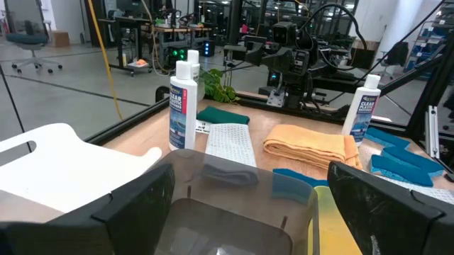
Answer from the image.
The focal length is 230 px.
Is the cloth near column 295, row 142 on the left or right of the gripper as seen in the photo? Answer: Right!
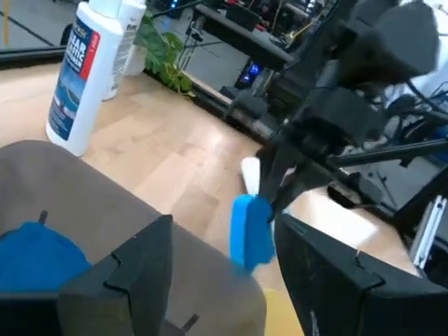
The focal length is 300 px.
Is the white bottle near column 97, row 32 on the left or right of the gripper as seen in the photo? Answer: Left!
